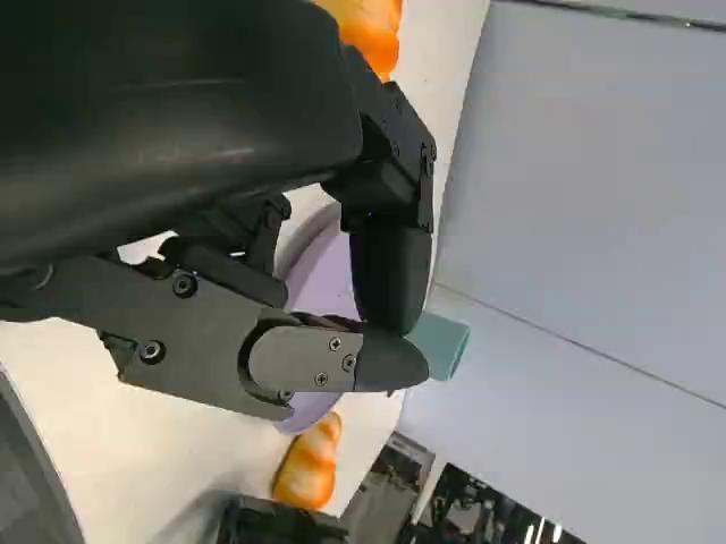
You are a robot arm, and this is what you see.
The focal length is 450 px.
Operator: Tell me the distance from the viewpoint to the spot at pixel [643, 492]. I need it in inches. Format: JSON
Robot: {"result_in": 23.0}
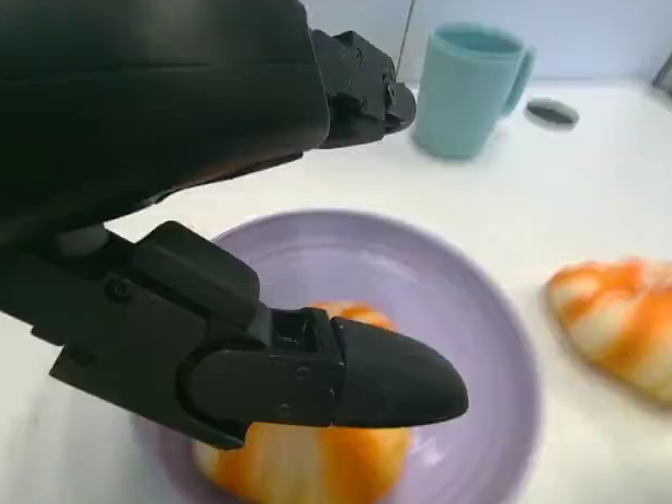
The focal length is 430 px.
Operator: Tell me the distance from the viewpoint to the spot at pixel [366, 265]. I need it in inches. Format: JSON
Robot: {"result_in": 10.6}
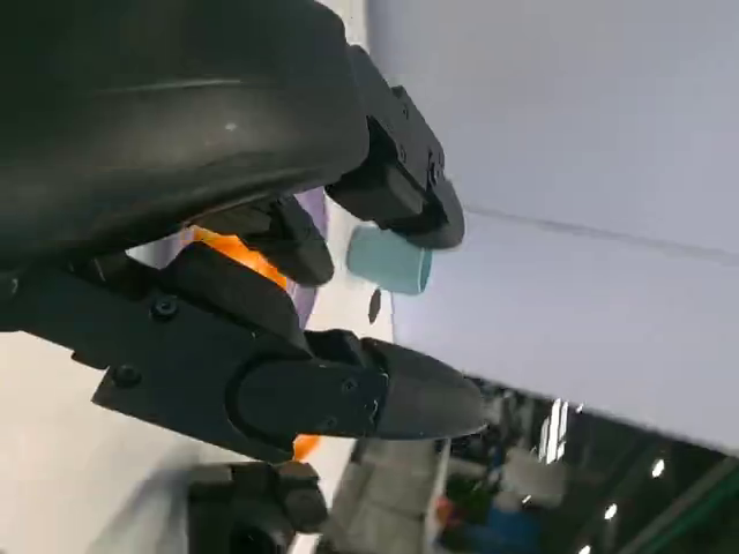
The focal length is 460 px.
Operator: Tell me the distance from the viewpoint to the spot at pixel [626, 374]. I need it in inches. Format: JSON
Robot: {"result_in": 24.4}
